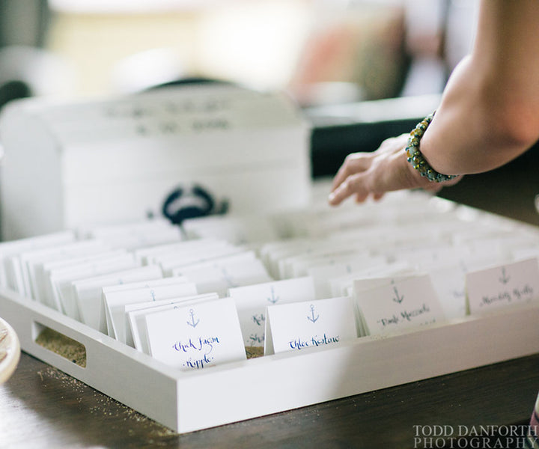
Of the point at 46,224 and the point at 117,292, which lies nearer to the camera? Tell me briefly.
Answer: The point at 117,292, by the look of it.
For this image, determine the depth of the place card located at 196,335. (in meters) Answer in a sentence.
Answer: I'd say 1.15 m.
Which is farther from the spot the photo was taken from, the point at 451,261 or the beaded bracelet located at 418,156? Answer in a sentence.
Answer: The point at 451,261 is further away.
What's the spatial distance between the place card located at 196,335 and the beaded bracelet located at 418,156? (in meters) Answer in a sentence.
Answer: It comes to 0.30 m.
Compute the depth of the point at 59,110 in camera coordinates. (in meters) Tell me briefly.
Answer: 1.71 m, roughly.
